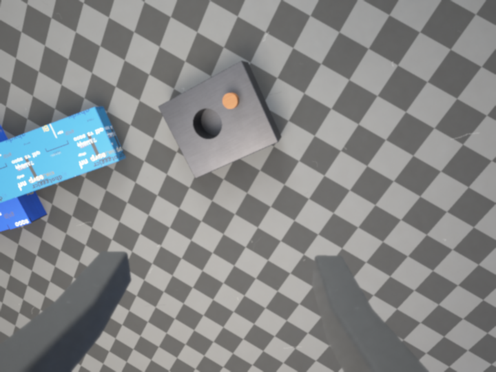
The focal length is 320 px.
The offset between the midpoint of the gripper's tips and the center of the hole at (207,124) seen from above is 6.5cm.
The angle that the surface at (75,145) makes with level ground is 10°.
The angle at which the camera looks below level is 68°.
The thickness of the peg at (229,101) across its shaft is 1.2cm.
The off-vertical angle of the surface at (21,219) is 90°.
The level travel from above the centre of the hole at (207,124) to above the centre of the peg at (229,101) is 2.9cm.
